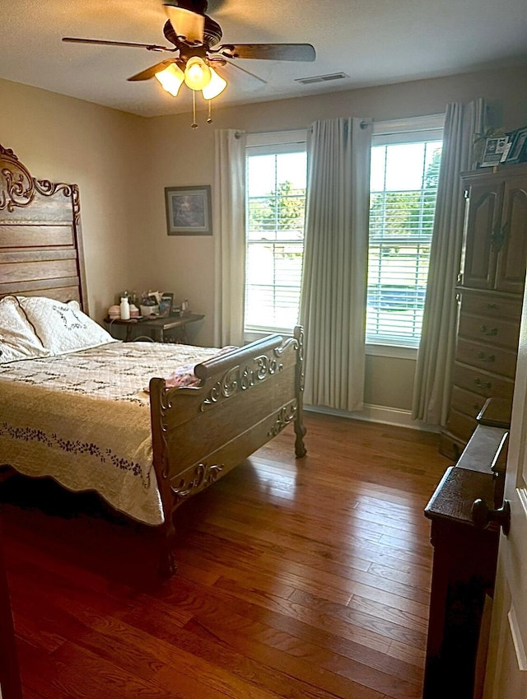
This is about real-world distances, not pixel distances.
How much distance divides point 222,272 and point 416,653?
11.0 ft

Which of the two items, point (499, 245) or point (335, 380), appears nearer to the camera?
point (499, 245)

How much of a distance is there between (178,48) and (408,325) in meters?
2.50

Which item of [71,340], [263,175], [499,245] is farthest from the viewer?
[263,175]

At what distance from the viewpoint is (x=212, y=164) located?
4488mm

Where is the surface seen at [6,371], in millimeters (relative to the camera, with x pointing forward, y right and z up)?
(3023, -1529, -132)

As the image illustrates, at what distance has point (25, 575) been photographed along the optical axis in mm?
2293

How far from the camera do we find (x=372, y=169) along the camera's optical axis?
3.88m

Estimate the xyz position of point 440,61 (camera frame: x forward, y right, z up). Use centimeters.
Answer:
(322, 112, 182)

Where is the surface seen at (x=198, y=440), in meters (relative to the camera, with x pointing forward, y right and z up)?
(2.42, -0.31, -0.43)

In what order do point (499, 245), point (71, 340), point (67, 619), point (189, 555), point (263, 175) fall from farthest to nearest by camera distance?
point (263, 175)
point (71, 340)
point (499, 245)
point (189, 555)
point (67, 619)

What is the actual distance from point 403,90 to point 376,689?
3.65 m

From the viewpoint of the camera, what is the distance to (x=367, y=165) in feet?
12.5

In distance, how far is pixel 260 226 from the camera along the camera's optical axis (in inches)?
175

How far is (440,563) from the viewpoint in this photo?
1.29 metres

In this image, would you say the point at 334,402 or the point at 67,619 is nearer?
the point at 67,619

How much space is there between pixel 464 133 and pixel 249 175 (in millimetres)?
1766

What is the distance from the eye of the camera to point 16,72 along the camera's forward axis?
343cm

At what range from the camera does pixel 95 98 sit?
4121 mm

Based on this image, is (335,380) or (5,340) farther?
(335,380)

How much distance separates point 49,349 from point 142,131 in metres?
2.43

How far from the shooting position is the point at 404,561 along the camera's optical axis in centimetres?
241

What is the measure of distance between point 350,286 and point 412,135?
1174 mm
